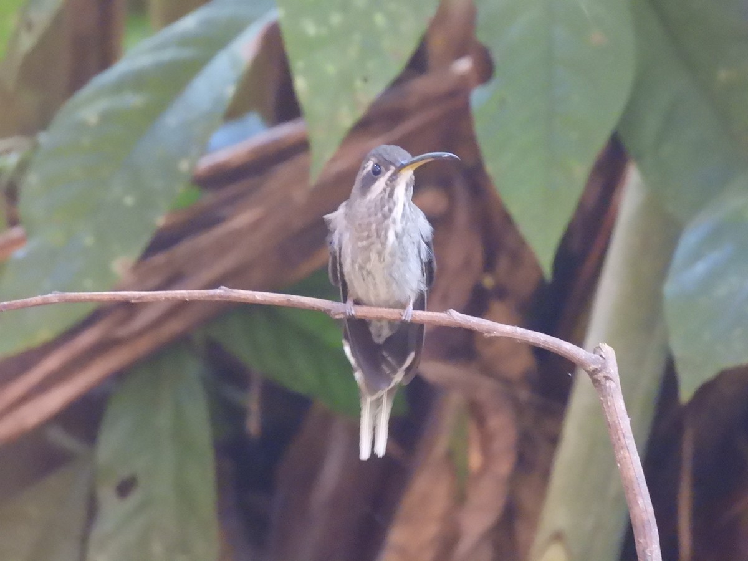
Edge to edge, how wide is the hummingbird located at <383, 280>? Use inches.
~1.4 inches
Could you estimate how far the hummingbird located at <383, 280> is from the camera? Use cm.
~37.0 centimeters
